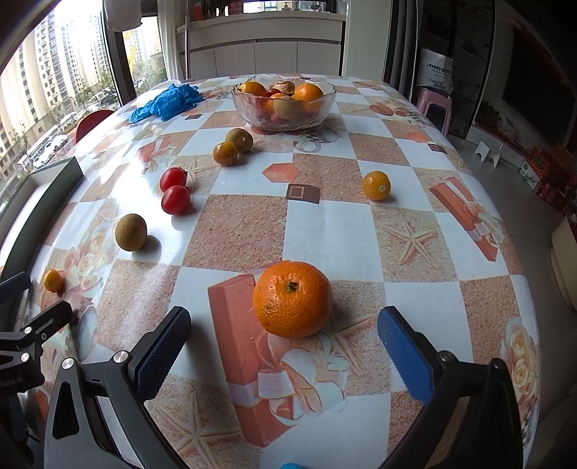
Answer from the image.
A graduated filter darkens the photo progressively toward its top edge. Which of the tan round fruit seen at (131, 228) or the brown round fruit seen at (225, 153) gets darkened more?
the brown round fruit

Would a gripper moving from the tan round fruit seen at (131, 228) to the orange seen at (293, 293) need to go rightward in the frame?
yes

If depth is the z coordinate along the optical axis, pointing away from the lens, is the depth of the tan round fruit seen at (131, 228) lower than that of the brown round fruit seen at (225, 153)?
yes

If the image is covered over from the top downward, is the orange seen at (293, 293) hidden before the brown round fruit seen at (225, 153)?
no

